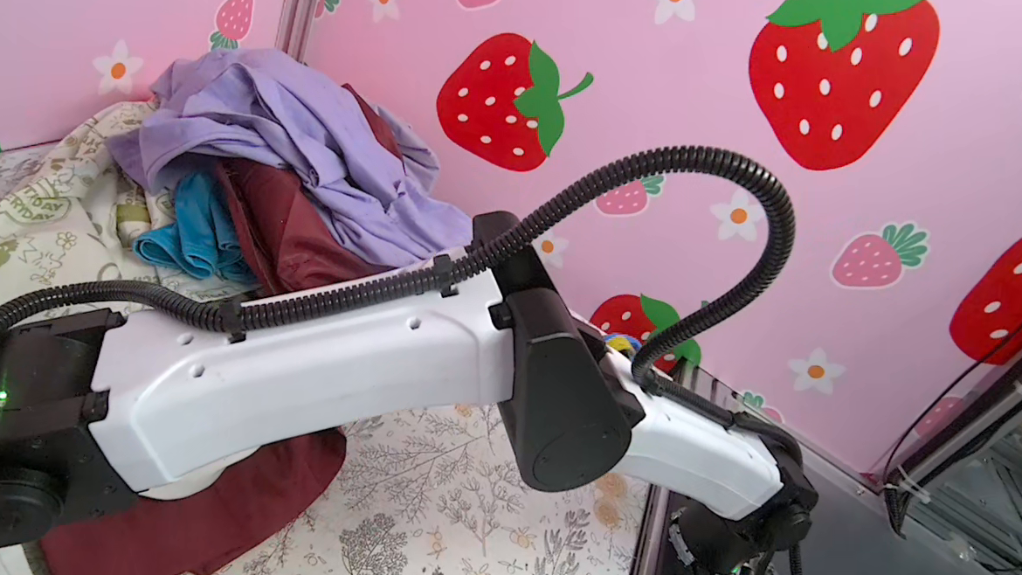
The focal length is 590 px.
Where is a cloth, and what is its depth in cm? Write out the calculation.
Position in the image: (197, 243)
Edges: (140, 256), (232, 223)
Size in pixels = √((232 - 140)² + (256 - 223)²) = 98 px
Physical size ≈ 8.7 cm
Distance from the camera = focal length · physical size / size in pixels = 590 · 8.7 / 98 = 52.4 cm
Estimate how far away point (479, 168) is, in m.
0.818
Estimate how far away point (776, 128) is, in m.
0.647
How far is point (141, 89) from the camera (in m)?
0.722
